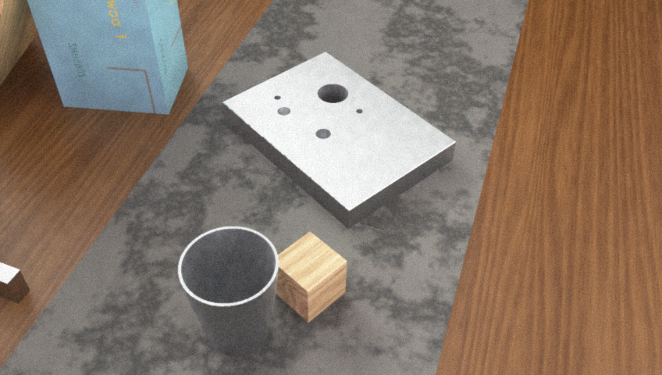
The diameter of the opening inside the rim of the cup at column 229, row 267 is 4.5 centimetres.
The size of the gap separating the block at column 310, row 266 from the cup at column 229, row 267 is 1.0 centimetres.
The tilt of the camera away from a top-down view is 44°.
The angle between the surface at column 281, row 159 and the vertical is 0°.
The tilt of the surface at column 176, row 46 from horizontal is 90°.
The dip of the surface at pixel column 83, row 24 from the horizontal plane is 90°.
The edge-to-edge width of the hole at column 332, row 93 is 2.2 centimetres.
